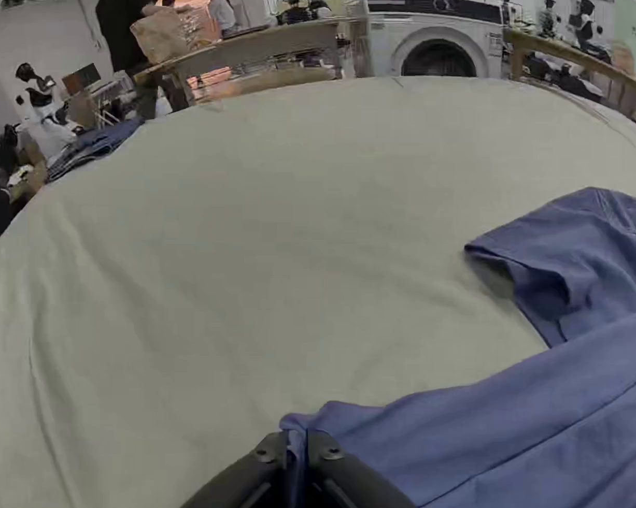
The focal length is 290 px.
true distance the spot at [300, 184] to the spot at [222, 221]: 3.5 in
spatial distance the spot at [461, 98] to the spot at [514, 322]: 22.2 in
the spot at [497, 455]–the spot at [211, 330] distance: 7.2 in
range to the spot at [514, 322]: 5.7 in
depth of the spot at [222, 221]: 10.8 in
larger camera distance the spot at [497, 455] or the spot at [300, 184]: The spot at [300, 184]
